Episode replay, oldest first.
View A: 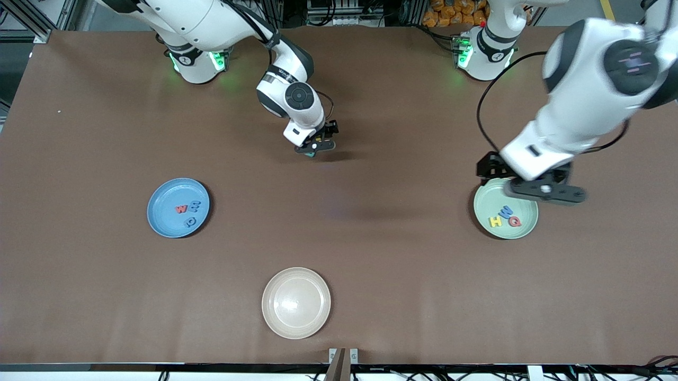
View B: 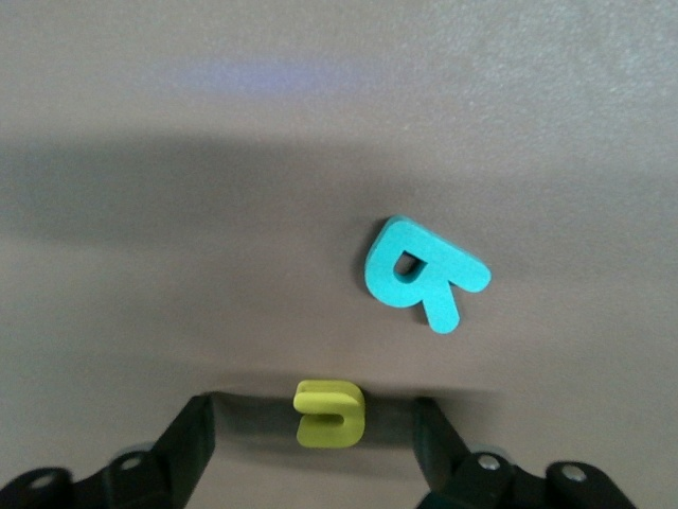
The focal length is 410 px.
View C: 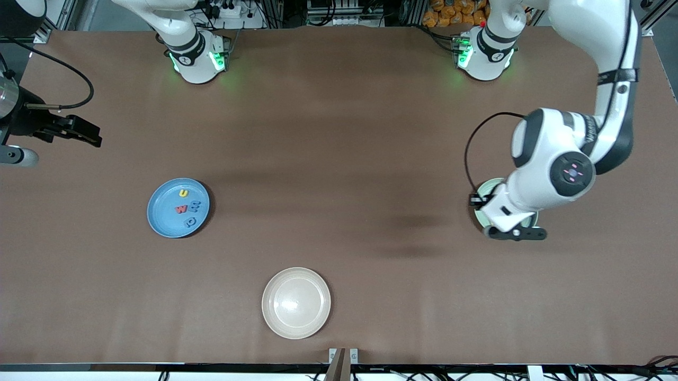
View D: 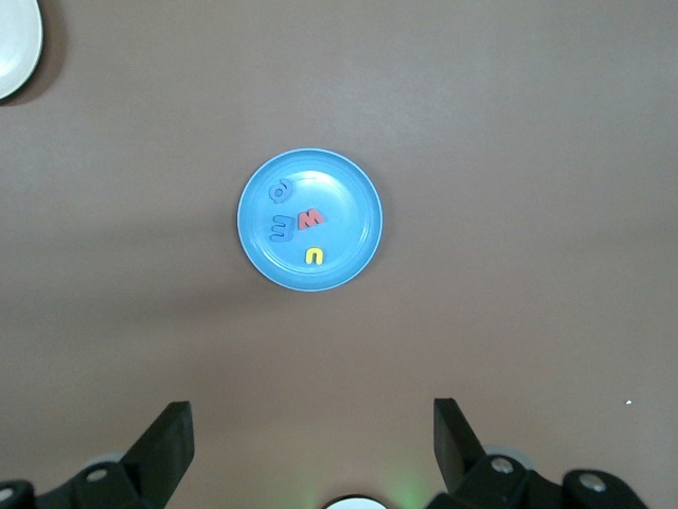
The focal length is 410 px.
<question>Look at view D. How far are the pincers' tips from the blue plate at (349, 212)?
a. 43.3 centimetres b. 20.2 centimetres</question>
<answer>a.</answer>
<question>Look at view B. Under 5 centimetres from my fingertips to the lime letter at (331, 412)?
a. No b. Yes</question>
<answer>b.</answer>
